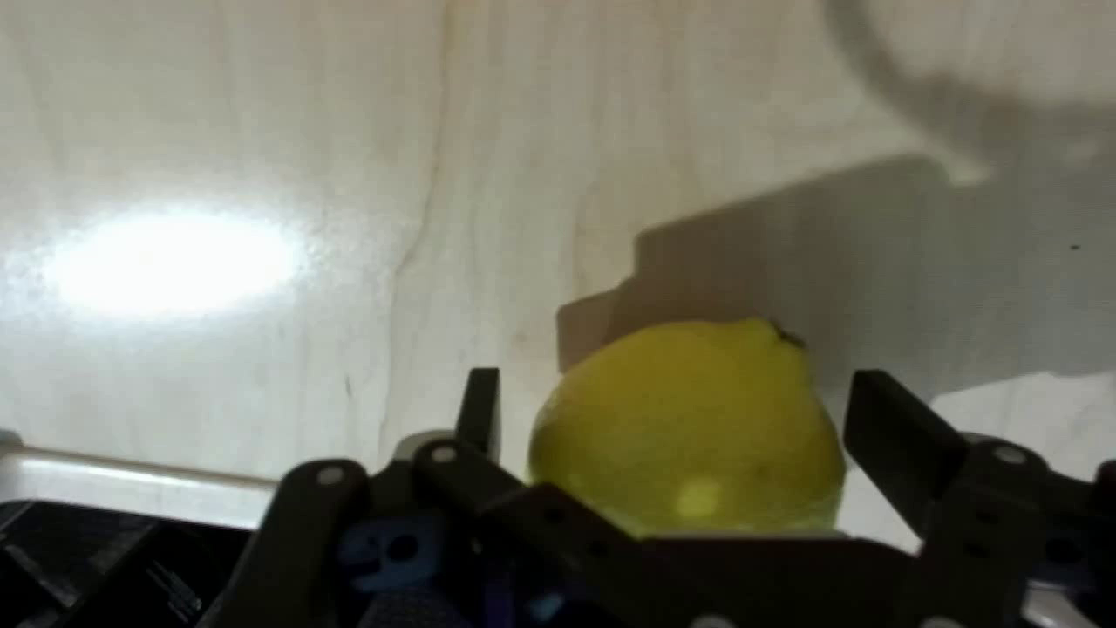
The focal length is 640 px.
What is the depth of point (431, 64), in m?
0.149
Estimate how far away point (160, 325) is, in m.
0.181
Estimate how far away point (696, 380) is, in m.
0.139
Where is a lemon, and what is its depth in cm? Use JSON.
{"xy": [683, 439], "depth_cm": 13.2}
